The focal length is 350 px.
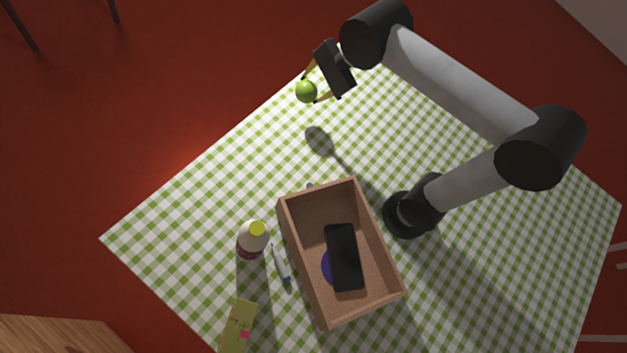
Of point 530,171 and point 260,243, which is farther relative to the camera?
point 260,243

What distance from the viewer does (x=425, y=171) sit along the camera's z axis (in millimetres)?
1020

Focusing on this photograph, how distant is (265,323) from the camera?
29.91 inches

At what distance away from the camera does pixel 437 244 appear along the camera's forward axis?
93.6 centimetres

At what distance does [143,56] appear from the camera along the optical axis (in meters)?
1.723

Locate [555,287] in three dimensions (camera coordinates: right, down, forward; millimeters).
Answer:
(670, 306, 975)

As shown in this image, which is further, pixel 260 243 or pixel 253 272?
pixel 253 272

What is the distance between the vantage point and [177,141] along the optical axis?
1595mm

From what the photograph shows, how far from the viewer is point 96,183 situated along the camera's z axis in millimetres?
1440

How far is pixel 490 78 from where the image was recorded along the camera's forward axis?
2.283m

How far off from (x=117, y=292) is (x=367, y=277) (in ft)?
3.241

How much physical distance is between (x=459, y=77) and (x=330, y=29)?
1689 mm

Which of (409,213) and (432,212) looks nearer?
(432,212)

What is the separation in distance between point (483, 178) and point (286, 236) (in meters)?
0.441

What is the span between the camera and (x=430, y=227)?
2.621 ft

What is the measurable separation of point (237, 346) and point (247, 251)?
18.5 cm

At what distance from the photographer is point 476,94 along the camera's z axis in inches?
22.20

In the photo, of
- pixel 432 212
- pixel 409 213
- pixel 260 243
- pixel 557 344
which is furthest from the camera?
pixel 557 344

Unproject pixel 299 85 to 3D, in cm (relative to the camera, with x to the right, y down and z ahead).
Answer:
(-3.6, -22.7, 88.3)

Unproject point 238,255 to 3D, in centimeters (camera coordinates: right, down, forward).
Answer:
(-16.7, 17.8, 79.1)

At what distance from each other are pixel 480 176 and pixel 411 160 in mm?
393

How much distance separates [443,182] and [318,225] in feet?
1.026

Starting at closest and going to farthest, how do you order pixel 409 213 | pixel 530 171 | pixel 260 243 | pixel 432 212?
pixel 530 171, pixel 260 243, pixel 432 212, pixel 409 213
